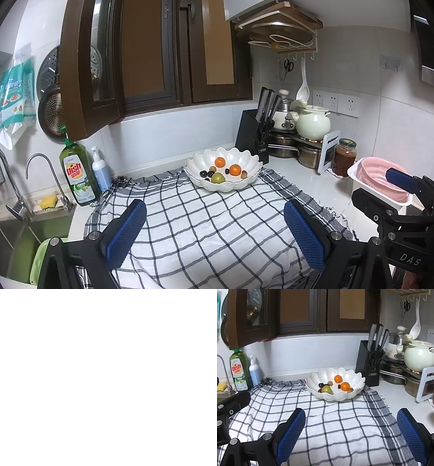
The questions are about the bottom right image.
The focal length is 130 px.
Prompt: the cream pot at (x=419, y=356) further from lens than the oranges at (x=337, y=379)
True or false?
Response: False.

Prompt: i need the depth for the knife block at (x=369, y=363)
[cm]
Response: Approximately 62.2cm.

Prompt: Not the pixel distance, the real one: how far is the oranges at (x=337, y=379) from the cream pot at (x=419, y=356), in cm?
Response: Approximately 42.3cm.

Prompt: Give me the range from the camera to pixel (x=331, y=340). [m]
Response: Approximately 0.738m.

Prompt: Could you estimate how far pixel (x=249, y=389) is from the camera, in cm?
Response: Approximately 67.8cm.

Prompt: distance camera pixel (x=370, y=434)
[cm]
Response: Approximately 37.7cm.

